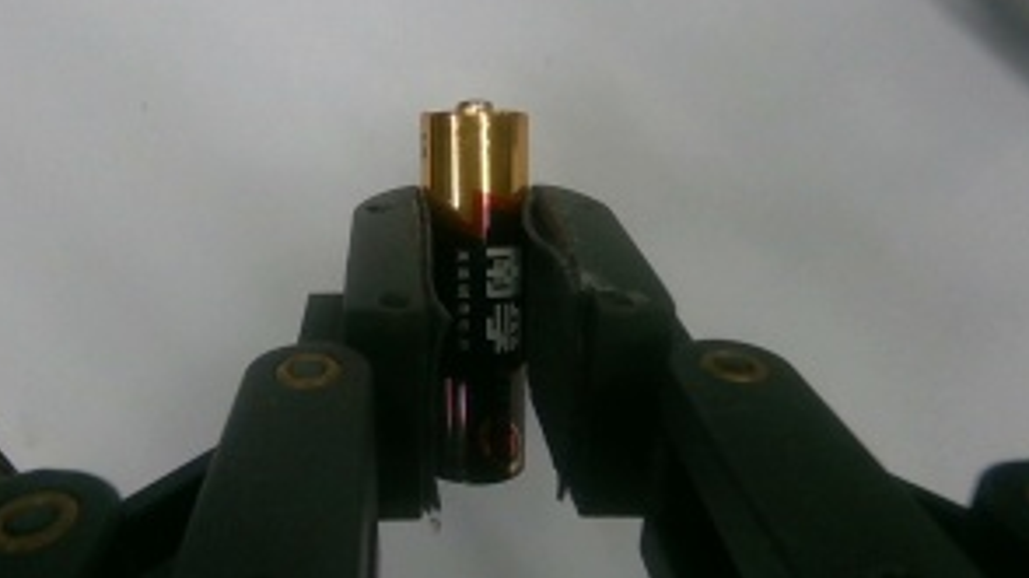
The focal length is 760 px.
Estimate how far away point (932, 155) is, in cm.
11.8
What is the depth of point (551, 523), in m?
0.130
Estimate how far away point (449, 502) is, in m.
0.133
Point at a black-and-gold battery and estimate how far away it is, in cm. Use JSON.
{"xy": [474, 138], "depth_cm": 8.8}
